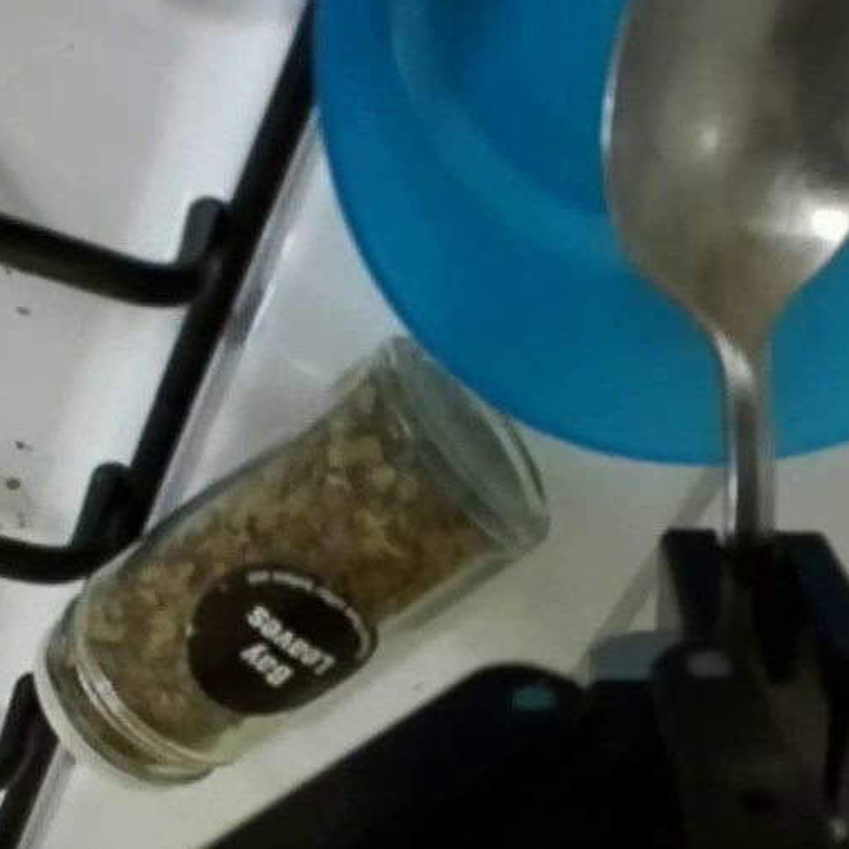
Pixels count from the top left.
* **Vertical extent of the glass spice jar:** 5.1 cm
